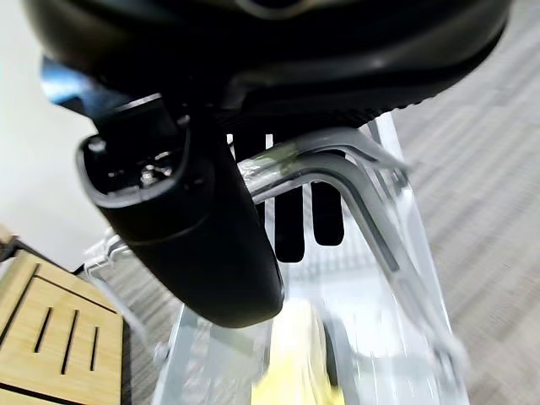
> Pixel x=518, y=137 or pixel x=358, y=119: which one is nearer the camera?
pixel x=358, y=119
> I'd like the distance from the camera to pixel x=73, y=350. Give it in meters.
0.846
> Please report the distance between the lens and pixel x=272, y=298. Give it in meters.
0.085
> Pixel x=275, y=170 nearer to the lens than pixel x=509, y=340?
Yes
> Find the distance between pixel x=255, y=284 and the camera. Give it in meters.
0.077
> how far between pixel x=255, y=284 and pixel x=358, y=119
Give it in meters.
0.058
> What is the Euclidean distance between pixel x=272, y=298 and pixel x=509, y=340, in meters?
0.685
